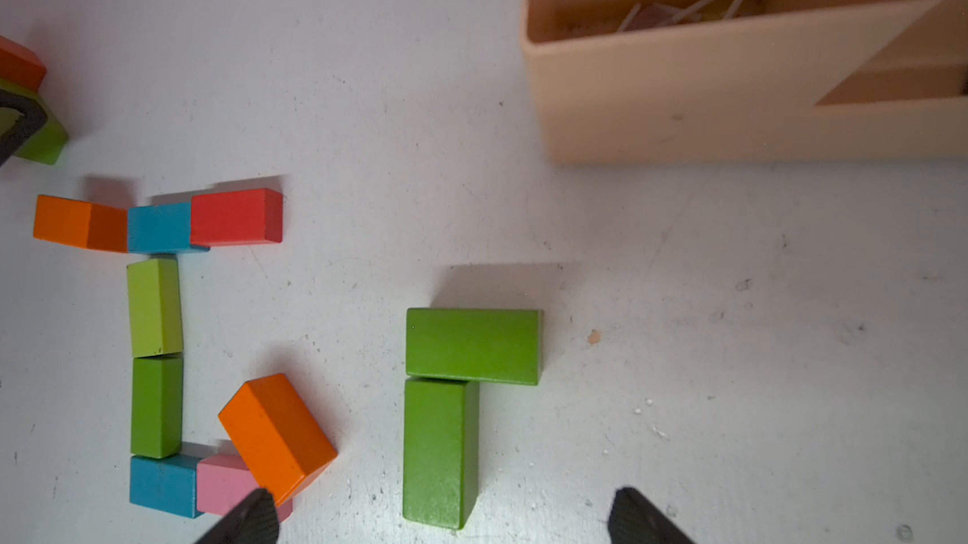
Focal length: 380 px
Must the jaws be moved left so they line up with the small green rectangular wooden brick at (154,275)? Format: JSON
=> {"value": true}
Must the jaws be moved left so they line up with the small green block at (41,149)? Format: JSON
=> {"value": true}
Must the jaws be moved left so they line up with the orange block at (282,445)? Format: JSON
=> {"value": true}
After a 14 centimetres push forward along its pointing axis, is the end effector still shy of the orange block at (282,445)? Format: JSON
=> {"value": false}
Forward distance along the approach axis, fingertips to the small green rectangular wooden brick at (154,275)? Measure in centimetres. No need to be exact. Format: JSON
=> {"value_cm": 17}
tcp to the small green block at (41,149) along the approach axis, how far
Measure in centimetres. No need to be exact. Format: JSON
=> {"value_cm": 26}
